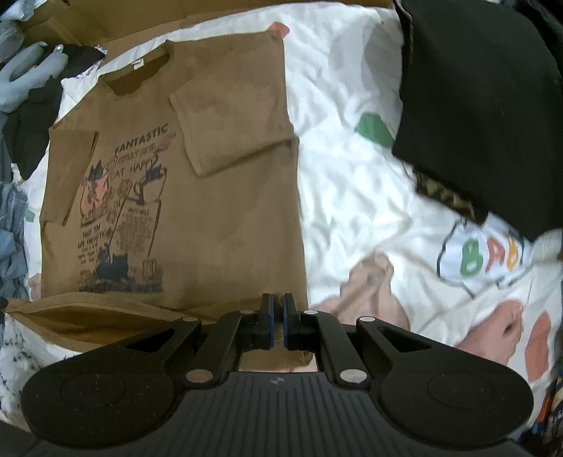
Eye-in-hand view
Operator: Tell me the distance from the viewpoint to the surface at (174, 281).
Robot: Roughly 311 millimetres
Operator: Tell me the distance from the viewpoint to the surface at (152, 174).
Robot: Roughly 345 millimetres
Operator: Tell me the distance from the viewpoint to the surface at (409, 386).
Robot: Roughly 50 millimetres
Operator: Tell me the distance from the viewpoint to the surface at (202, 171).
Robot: Roughly 320 millimetres
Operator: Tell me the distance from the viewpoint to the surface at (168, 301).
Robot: Roughly 308 millimetres
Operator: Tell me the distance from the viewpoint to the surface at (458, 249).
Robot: Roughly 242 millimetres
